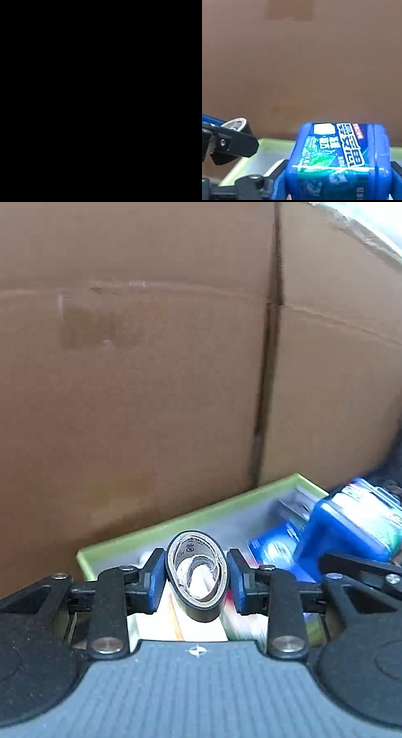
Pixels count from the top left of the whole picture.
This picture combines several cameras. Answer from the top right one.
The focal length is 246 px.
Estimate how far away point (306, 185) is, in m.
0.10
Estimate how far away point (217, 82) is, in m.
0.34
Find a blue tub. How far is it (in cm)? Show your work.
Pixel: (338, 176)
Edge pixels: (285, 174), (390, 178)
Size in pixels = sqrt((390 - 285)^2 + (178 - 174)^2) = 105 px
Real size ≈ 4.5 cm
Depth = focal length * real size / size in pixels = 246 * 4.5 / 105 = 10.5 cm
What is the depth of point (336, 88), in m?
0.33
